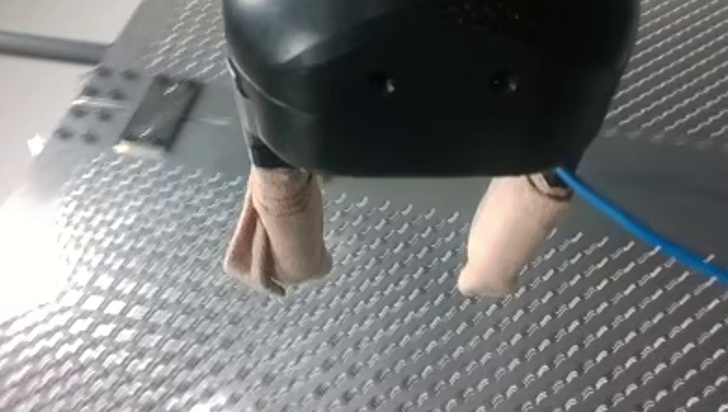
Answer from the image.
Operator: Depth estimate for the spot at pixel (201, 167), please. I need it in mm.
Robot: Approx. 530 mm
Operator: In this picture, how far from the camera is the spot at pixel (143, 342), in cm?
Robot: Approx. 43.5 cm
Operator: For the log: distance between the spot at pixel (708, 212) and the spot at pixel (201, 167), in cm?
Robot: Approx. 44.2 cm
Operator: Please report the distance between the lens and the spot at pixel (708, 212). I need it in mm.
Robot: Approx. 466 mm
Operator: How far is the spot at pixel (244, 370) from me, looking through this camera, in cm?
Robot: Approx. 41.7 cm
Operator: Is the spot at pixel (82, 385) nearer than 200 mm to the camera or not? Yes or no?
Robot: No
